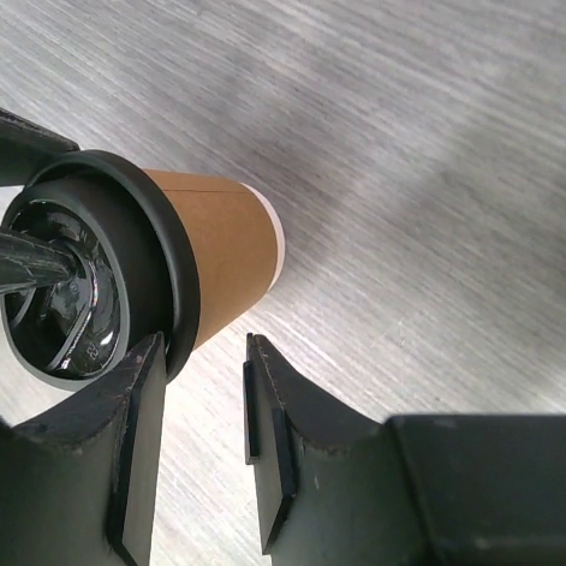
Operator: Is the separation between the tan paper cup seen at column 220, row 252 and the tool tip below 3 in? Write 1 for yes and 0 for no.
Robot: 1
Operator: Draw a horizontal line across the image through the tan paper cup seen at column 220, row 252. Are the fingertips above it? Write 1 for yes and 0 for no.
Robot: 0
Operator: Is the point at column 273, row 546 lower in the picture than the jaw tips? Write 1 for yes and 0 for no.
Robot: 1
